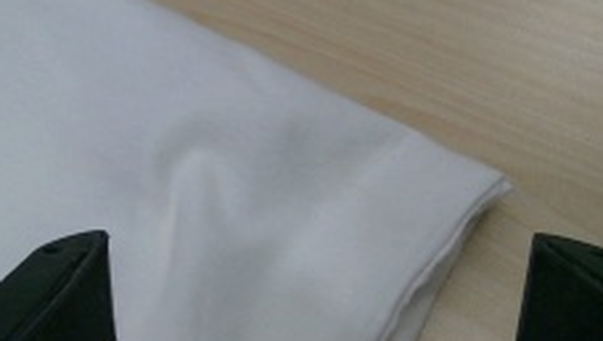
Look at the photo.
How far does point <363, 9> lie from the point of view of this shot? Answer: 0.235 metres
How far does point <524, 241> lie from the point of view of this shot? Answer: 0.170 metres
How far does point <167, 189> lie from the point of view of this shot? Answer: 0.187 metres
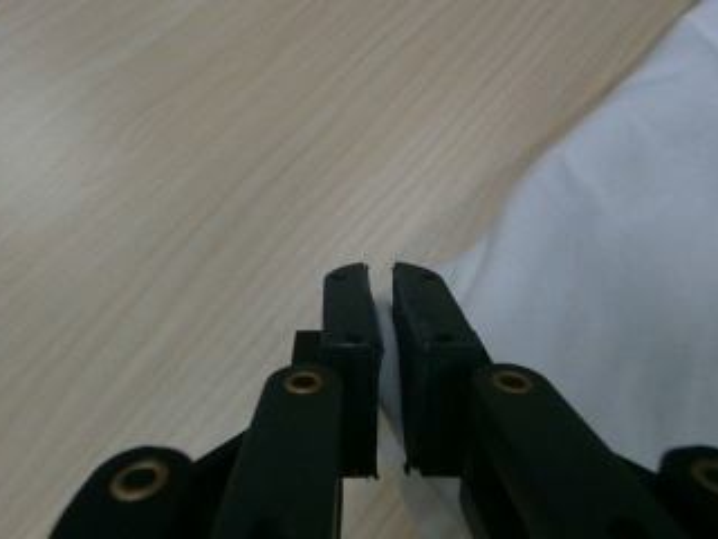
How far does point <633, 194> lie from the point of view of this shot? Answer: 0.213 metres
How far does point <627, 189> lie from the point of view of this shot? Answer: 0.214 metres
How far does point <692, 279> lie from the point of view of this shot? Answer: 0.200 metres
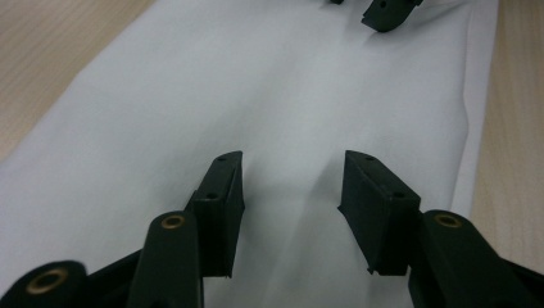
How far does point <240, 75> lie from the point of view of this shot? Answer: 0.144 metres
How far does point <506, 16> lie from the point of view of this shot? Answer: 0.151 metres
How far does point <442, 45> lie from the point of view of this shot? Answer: 0.139 metres
